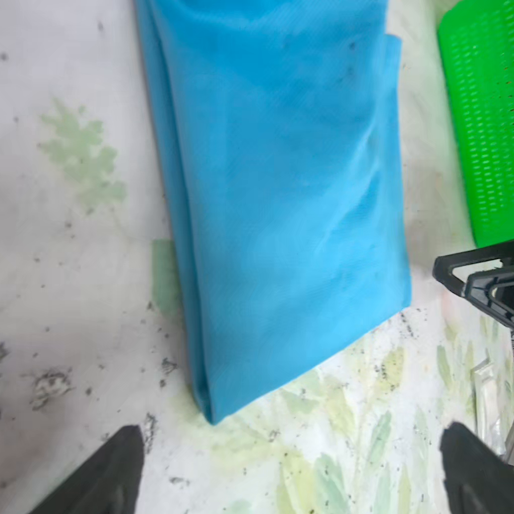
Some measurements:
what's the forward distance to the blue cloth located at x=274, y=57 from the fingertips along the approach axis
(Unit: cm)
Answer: 9.8 cm forward.
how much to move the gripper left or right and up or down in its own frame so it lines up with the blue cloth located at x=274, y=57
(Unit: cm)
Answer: 0.9 cm left, 9.3 cm up.
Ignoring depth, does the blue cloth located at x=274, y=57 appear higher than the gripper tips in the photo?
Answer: Yes.
